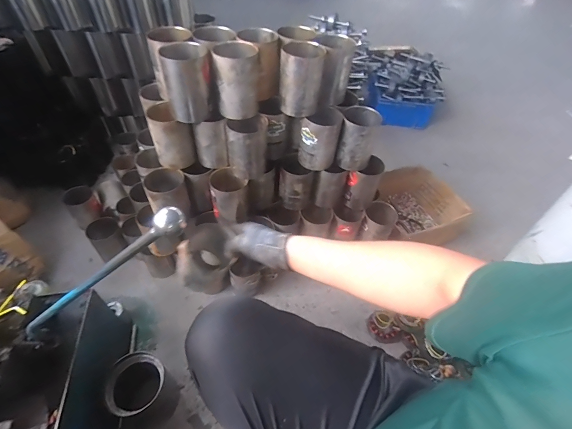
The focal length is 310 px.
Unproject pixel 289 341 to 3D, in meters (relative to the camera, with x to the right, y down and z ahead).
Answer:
(0.005, 0.175, 0.428)

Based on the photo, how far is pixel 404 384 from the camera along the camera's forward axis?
1.389ft

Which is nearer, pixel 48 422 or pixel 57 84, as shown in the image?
pixel 48 422

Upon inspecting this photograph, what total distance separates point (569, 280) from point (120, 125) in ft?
4.919

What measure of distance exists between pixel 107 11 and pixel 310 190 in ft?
3.062

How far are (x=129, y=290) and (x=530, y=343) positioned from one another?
105.7 centimetres

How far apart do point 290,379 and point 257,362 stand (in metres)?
0.049

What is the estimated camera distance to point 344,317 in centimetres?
93.1

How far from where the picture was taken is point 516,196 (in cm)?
168.6

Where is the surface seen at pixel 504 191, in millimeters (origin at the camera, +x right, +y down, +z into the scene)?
(1227, -127, 1735)

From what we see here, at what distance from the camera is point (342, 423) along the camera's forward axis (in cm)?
39.0

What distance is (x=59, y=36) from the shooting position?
107.1 centimetres

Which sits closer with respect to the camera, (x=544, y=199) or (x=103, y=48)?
(x=103, y=48)

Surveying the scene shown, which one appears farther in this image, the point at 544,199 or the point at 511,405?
the point at 544,199

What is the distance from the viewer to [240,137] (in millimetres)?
676

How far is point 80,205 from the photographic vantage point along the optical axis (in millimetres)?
1040

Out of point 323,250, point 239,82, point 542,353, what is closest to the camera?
point 542,353

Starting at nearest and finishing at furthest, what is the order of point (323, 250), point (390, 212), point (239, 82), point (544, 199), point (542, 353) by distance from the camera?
point (542, 353), point (323, 250), point (239, 82), point (390, 212), point (544, 199)

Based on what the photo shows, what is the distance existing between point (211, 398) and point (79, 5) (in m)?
1.260

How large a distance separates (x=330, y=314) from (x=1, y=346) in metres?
0.748

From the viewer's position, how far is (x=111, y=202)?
1.104 m

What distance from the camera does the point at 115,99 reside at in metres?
1.248

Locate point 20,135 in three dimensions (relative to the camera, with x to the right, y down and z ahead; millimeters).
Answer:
(-887, -264, 1031)
